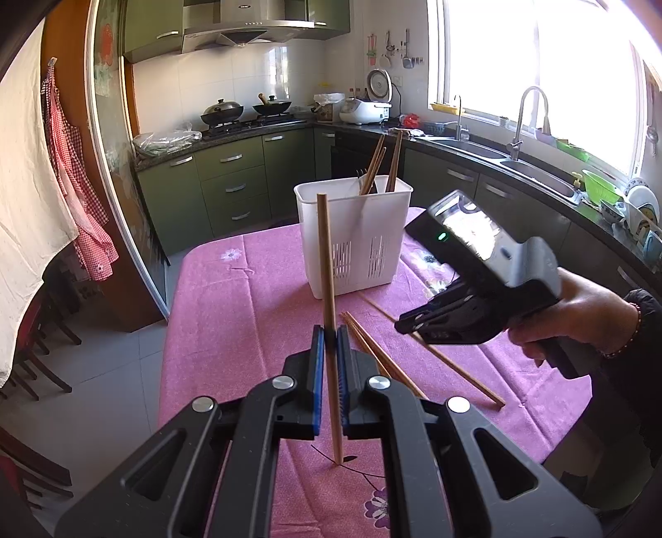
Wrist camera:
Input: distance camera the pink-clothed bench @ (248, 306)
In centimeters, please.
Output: 36 cm
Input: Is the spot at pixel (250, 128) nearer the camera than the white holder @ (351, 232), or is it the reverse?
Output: the white holder @ (351, 232)
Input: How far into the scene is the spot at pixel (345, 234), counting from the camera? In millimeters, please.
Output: 306 mm
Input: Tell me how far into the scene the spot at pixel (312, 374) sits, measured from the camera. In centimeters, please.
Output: 8 cm
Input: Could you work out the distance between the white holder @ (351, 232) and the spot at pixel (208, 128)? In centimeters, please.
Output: 191 cm
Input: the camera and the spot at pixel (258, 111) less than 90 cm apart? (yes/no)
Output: no
